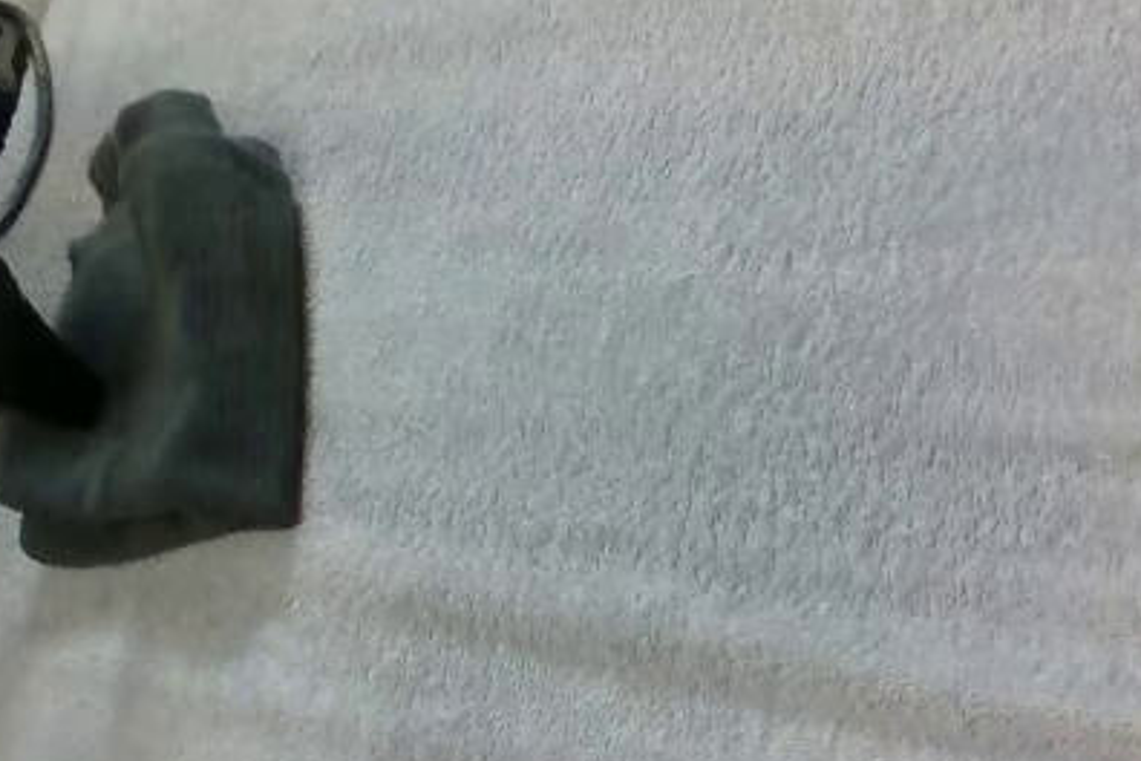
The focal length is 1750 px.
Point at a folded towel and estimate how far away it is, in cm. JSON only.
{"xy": [188, 341], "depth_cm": 56.1}
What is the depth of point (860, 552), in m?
0.40
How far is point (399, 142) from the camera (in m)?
0.54
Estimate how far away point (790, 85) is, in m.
0.45
